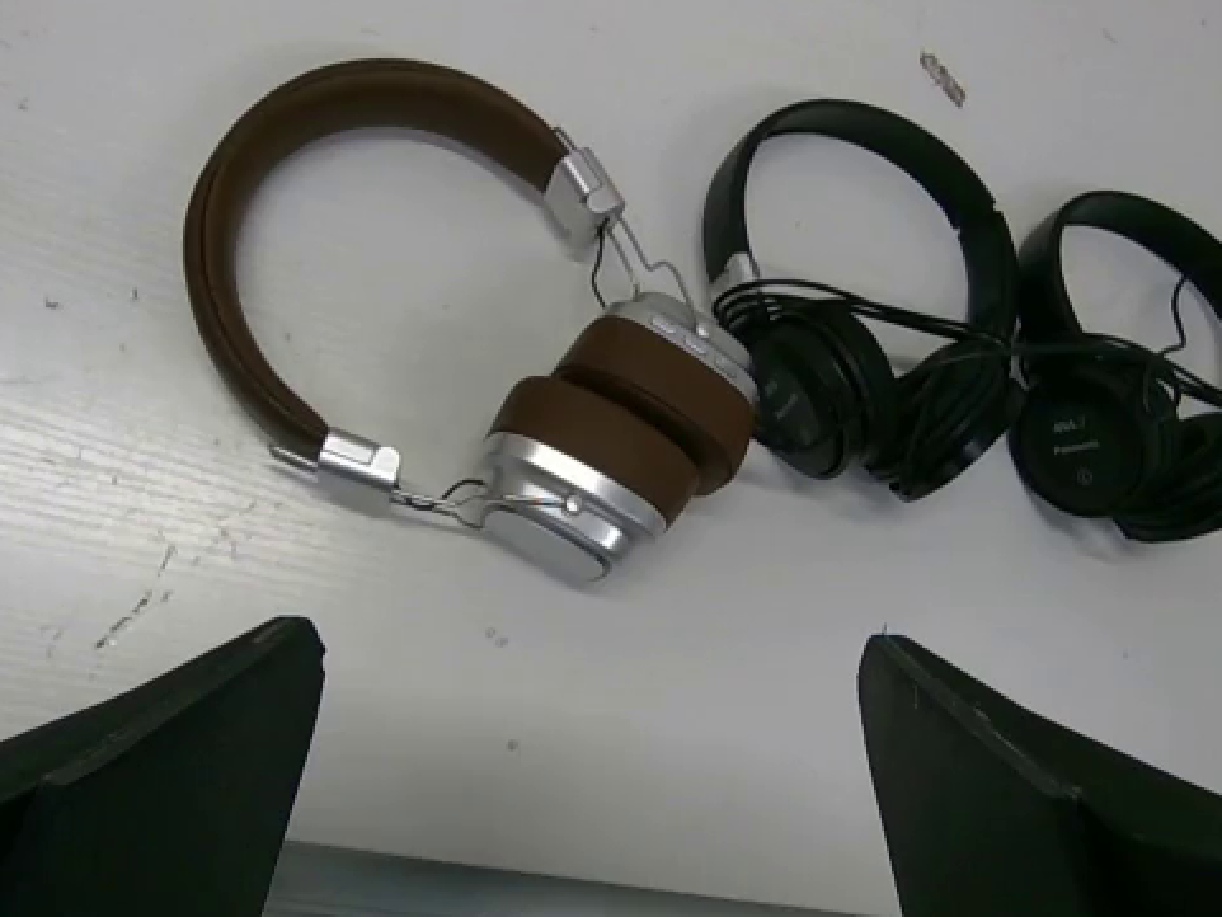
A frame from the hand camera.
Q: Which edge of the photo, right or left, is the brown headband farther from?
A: Right.
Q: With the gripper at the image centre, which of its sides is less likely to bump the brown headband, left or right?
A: Right.
